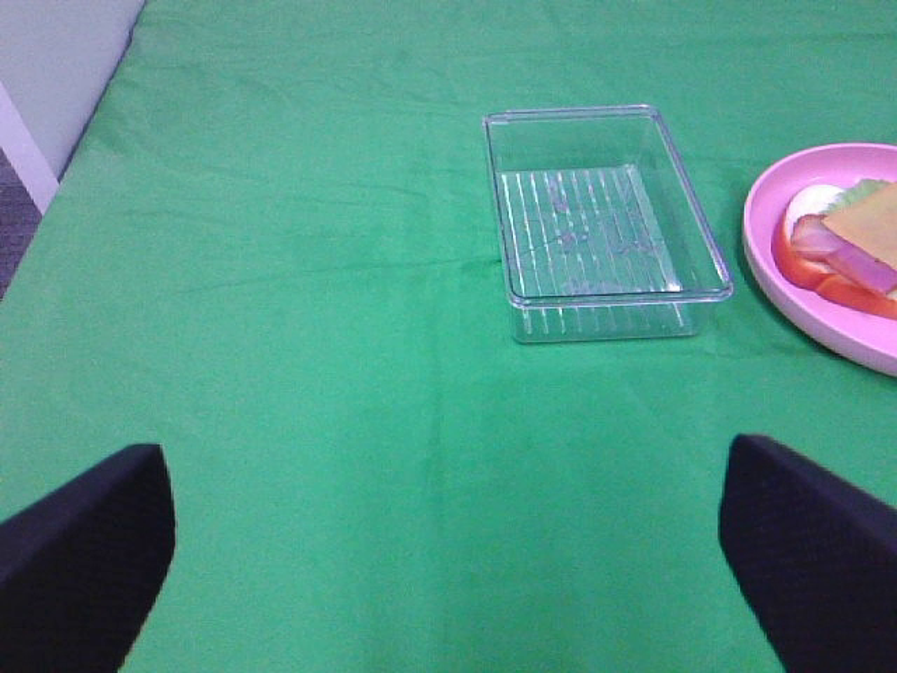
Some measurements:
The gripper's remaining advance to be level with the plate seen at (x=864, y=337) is 29.8 cm.
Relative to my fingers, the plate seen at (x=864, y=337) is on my right.
